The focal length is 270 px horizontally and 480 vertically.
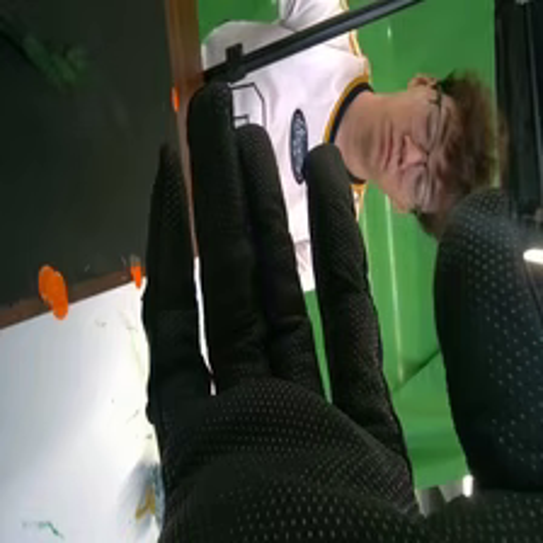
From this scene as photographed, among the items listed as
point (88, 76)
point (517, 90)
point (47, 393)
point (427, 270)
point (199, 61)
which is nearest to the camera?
point (47, 393)

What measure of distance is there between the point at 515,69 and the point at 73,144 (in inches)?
108.49

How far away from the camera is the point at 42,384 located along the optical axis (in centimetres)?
16.5

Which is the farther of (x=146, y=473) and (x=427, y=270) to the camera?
(x=427, y=270)

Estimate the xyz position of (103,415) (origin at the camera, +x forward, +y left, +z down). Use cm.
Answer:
(20.7, 13.0, 6.3)

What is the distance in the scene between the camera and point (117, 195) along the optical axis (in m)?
0.24

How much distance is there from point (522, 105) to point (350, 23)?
92.47 inches

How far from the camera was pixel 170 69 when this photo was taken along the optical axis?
0.37 meters

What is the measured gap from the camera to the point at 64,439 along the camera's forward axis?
175 mm

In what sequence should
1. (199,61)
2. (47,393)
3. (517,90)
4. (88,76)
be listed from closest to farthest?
(47,393) → (88,76) → (199,61) → (517,90)

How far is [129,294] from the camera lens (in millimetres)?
247

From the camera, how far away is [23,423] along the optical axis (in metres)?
0.15

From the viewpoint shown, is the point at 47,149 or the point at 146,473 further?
the point at 146,473

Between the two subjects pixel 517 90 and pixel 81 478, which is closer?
pixel 81 478

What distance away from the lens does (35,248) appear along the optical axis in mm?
168

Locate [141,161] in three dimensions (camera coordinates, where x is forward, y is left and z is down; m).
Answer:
(0.284, 0.138, -0.063)

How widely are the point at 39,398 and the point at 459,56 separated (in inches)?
61.39

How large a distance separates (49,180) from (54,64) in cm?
5.1

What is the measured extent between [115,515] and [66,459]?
0.05 metres

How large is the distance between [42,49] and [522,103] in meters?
2.77

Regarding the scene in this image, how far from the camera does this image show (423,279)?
130.1cm

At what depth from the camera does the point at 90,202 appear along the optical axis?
0.21 meters

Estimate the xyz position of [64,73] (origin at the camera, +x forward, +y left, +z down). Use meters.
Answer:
(0.200, 0.155, -0.081)
